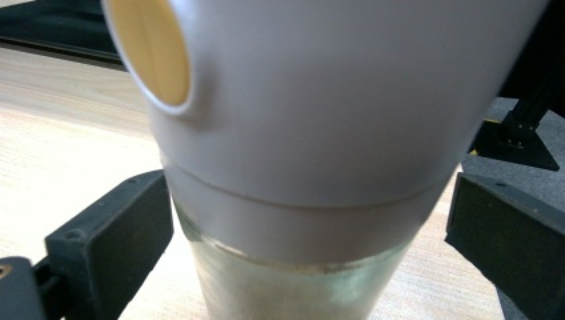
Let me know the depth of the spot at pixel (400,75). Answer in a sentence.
I'd say 1.7 inches.
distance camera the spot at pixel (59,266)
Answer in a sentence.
The camera is 2.2 inches from the spot at pixel (59,266).
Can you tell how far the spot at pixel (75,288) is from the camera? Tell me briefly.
Close to 2.3 inches.
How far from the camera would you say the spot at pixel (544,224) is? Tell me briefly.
Roughly 2.4 inches from the viewpoint.
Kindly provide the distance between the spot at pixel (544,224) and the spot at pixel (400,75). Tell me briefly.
Around 2.0 inches, point to point.
